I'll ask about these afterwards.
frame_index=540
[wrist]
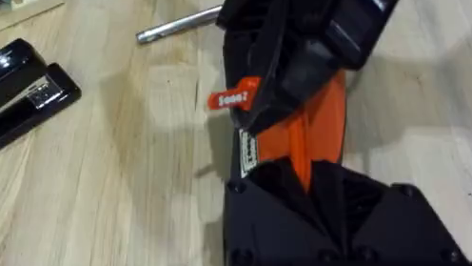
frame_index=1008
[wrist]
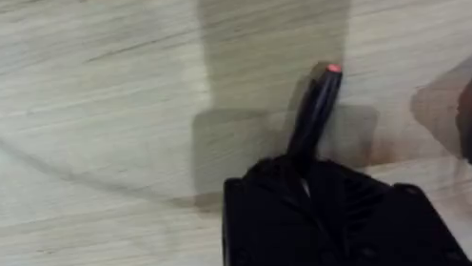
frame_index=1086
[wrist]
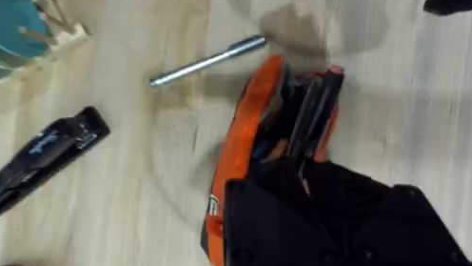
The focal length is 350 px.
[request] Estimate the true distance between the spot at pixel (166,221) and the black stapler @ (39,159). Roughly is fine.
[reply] Best guess: 155 mm.
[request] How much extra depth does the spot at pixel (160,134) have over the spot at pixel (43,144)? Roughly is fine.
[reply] Depth difference is 54 mm.
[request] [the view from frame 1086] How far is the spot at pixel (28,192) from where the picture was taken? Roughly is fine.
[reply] It's roughly 411 mm from the lens.
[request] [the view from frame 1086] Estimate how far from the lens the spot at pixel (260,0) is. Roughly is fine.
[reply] About 400 mm.
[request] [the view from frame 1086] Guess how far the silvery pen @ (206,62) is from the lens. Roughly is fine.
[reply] It's roughly 398 mm from the lens.
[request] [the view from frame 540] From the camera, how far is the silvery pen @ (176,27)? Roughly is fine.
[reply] The depth is 341 mm.
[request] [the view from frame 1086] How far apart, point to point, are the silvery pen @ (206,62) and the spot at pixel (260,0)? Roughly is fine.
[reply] Close to 93 mm.
